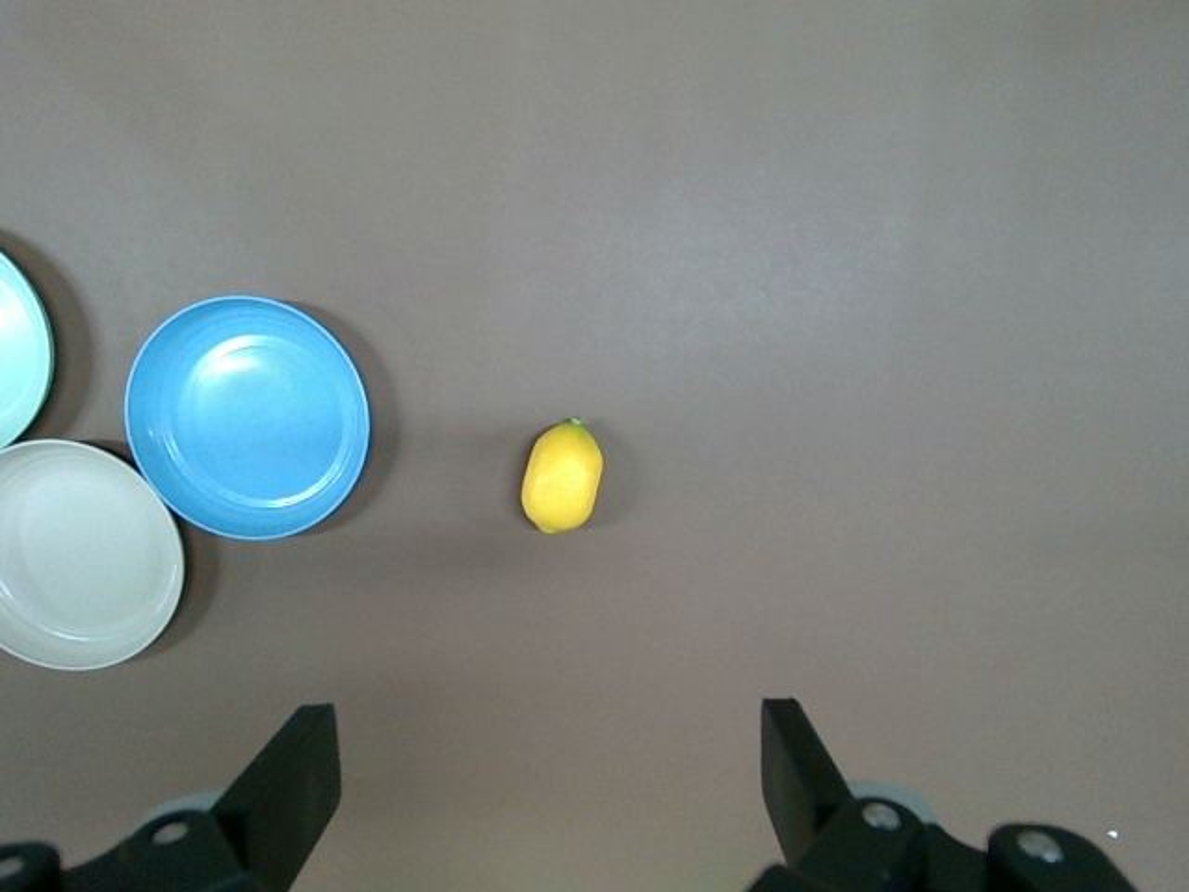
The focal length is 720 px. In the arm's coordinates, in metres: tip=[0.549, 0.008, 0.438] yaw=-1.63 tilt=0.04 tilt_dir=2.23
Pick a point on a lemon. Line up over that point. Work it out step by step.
Lemon: pixel (561, 476)
Where the gripper would land: (594, 454)
Error right in the image ≈ -0.024 m
Error up in the image ≈ -0.014 m
Image right, in the arm's axes = (cos(yaw), sin(yaw)) = (cos(-1.63), sin(-1.63)) = (-0.059, -0.998)
Image up, in the arm's axes = (-sin(yaw), cos(yaw)) = (0.998, -0.059)
Move = error right × image right + error up × image up = -0.024 × (-0.059, -0.998) + (-0.014) × (0.998, -0.059) = (-0.013, 0.025) m
Goal = tip + move = (0.549, 0.008) + (-0.013, 0.025) = (0.536, 0.033) m
Length of the move = √((-0.013)² + 0.025²) = 0.028 m
Lined up before moving (within 0.02 m)? 0.028 ≥ 0.02, so no
